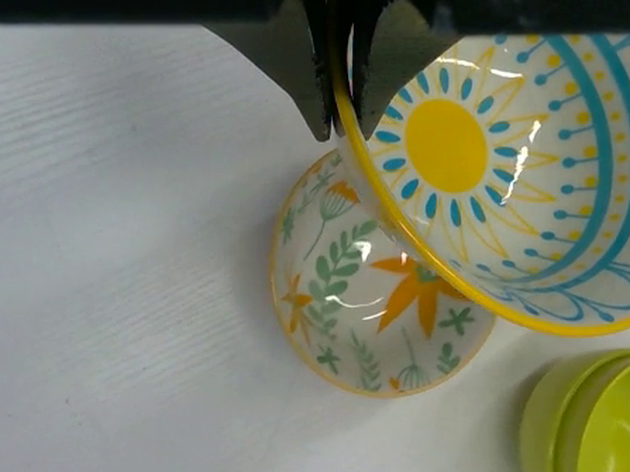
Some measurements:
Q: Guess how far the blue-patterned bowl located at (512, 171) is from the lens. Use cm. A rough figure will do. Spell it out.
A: eighteen centimetres
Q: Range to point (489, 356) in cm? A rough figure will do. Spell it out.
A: thirty-three centimetres
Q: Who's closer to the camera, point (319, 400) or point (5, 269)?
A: point (5, 269)
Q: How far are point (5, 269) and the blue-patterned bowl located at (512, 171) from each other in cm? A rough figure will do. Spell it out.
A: twenty-two centimetres
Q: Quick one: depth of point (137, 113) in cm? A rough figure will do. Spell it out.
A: twenty-seven centimetres
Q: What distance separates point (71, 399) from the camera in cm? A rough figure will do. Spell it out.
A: twenty-six centimetres
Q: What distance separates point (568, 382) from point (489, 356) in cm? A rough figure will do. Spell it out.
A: five centimetres
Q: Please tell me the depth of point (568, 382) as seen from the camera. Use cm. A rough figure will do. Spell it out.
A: twenty-nine centimetres
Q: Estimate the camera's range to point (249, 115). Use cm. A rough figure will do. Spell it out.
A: twenty-nine centimetres
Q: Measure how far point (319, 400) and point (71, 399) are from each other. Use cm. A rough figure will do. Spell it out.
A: twelve centimetres
